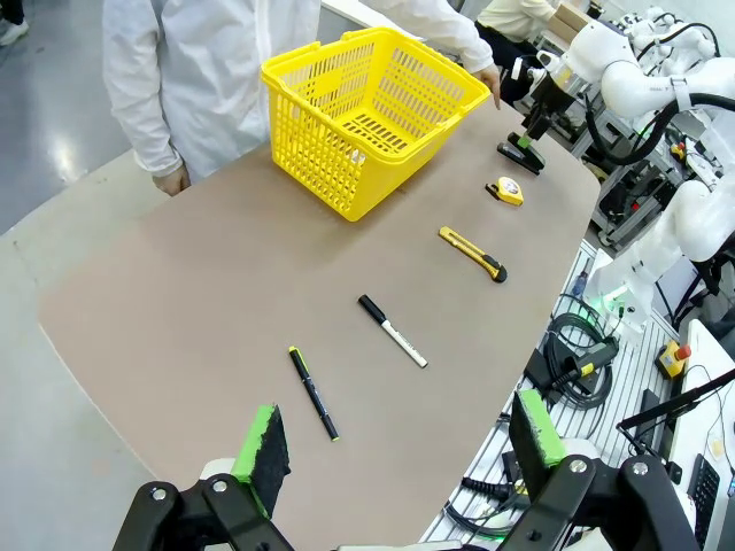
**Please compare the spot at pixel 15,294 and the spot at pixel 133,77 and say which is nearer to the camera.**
spot at pixel 133,77

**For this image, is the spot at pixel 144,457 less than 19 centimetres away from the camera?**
No.

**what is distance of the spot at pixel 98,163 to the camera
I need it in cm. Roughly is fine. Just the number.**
164

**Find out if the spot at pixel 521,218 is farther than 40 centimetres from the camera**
Yes.

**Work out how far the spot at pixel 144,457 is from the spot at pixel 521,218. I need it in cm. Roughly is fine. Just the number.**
80

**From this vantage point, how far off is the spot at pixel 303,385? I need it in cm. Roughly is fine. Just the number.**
53

